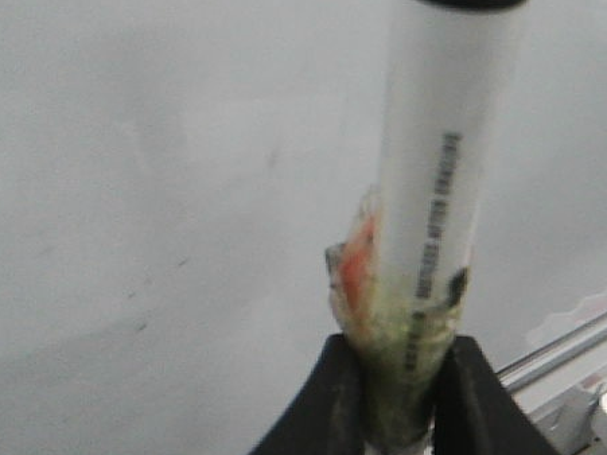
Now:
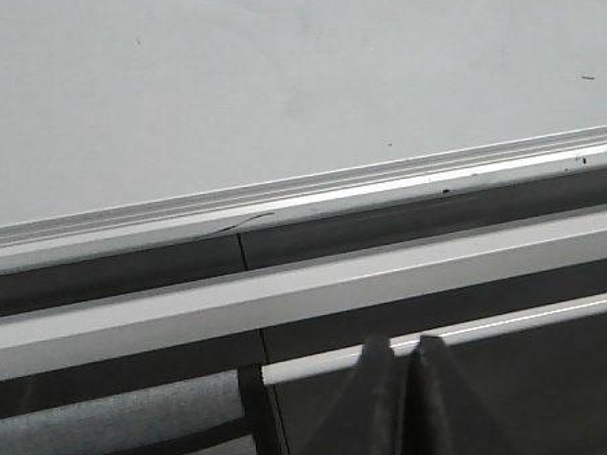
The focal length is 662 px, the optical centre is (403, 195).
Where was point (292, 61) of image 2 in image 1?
out of view
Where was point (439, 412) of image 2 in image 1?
on the gripper
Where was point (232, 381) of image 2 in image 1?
out of view
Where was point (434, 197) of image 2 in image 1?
out of view
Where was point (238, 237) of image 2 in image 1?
out of view
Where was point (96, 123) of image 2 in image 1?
out of view
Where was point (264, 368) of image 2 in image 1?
out of view
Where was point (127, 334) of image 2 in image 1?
out of view
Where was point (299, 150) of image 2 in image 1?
out of view
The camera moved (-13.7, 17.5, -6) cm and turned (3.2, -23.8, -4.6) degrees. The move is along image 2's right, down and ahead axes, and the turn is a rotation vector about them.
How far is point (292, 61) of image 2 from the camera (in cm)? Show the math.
In image 1: out of view, so can't triangulate
Estimated depth ≈ 24.4 cm
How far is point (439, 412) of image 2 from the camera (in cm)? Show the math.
In image 1: it moves with the camera, so can't triangulate
Estimated depth ≈ 8.6 cm
